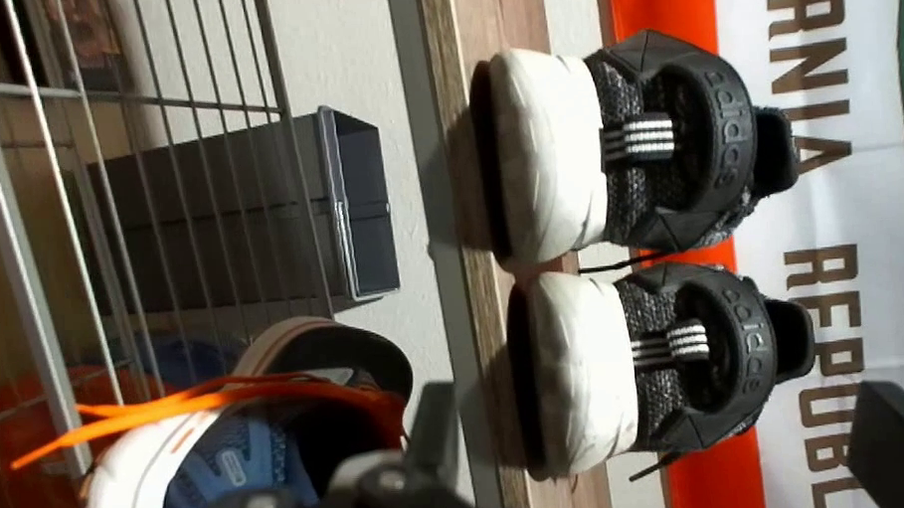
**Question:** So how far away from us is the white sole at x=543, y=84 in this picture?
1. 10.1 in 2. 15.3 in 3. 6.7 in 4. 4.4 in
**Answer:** 1

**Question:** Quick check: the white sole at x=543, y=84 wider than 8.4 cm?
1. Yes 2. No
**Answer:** 2

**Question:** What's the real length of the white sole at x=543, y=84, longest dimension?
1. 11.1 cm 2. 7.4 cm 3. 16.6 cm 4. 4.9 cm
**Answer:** 2

